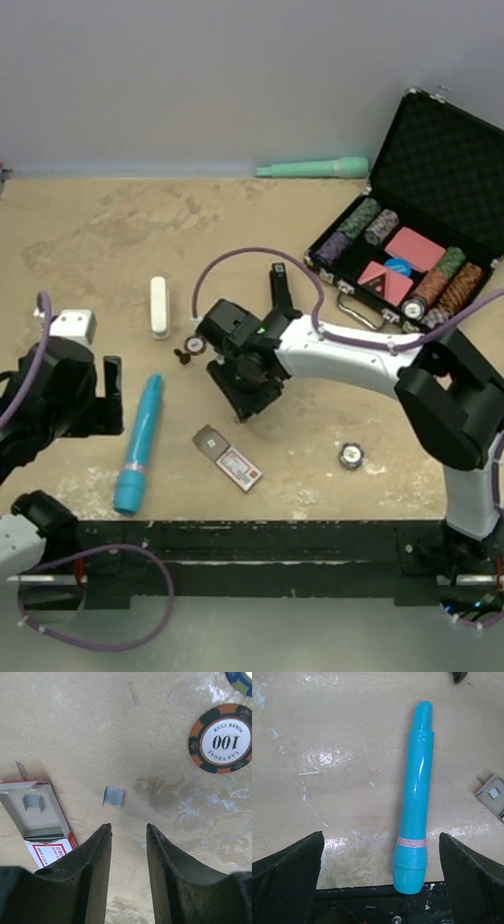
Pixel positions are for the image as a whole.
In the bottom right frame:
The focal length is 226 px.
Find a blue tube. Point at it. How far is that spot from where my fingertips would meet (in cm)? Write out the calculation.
Where the fingertips would meet: at (381, 836), depth ≈ 14.8 cm
Blue tube: at (417, 792), depth ≈ 26.9 cm
Forward = object depth - fingertip depth = 26.9 - 14.8 = 12.1 cm
Right of the fingertips ≈ 3.6 cm
Down from the fingertips ≈ -3.3 cm
Distance = √(forward² + right² + down²) = √(12.1² + 3.6² + (-3.3)²) = 13.0 cm
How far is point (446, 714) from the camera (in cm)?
29.0
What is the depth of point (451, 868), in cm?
11.7
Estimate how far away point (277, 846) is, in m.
0.299
